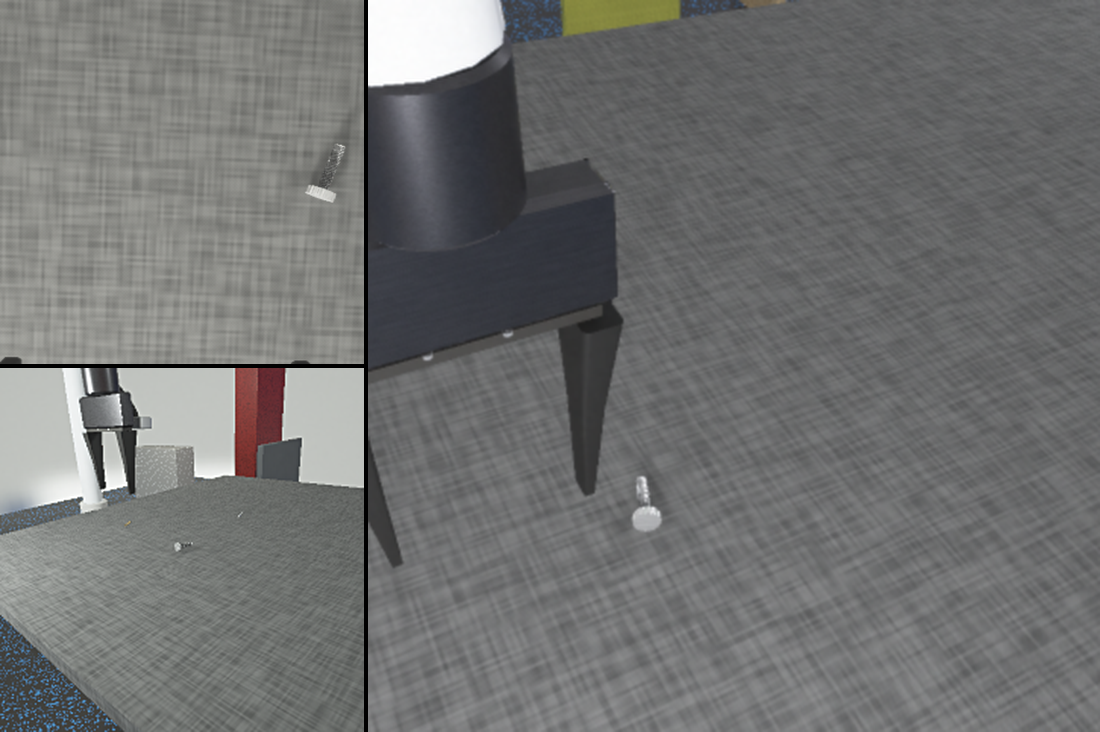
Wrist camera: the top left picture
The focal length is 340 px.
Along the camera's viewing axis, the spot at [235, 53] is 24.8 centimeters out.
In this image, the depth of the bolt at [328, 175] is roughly 24.3 centimeters.
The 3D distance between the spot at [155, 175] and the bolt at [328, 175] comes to 12.0 centimeters.
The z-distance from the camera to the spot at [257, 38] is 24.8 centimeters.
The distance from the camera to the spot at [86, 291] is 24.6 centimeters.
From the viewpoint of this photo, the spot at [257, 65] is 24.9 centimeters away.
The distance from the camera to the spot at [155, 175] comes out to 24.7 centimeters.
